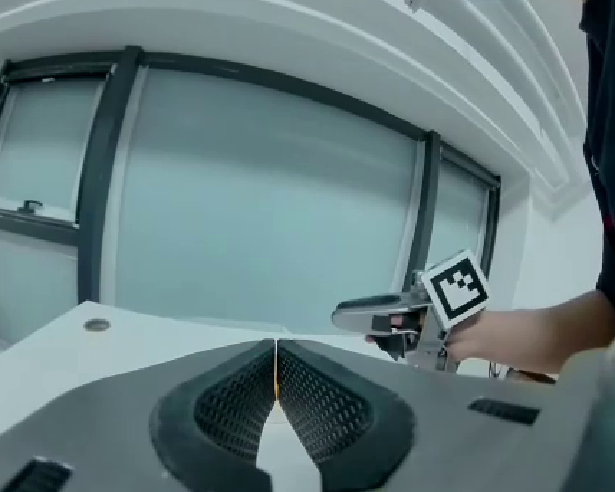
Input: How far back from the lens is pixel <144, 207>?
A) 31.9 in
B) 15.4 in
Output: A
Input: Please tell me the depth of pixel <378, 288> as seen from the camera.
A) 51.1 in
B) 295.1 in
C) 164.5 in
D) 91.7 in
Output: A
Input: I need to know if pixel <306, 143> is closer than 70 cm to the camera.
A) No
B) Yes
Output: A
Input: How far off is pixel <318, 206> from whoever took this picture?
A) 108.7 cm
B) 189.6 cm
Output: A
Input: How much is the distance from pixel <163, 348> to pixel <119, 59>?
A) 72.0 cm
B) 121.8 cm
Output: B
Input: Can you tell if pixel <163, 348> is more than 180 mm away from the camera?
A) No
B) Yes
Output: B
